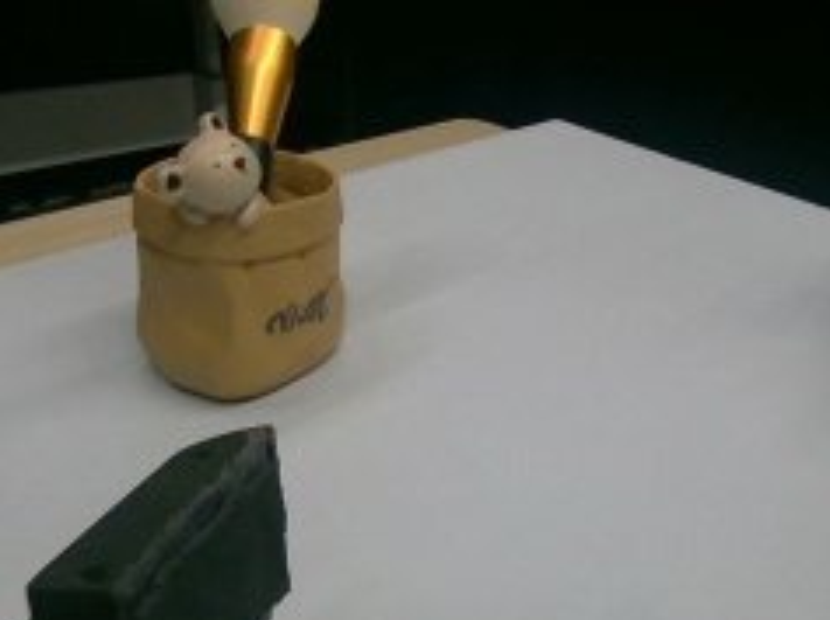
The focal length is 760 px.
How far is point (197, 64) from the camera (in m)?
1.694
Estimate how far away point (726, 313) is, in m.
0.424
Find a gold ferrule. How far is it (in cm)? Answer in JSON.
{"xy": [260, 50], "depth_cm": 30.5}
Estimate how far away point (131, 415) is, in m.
0.293
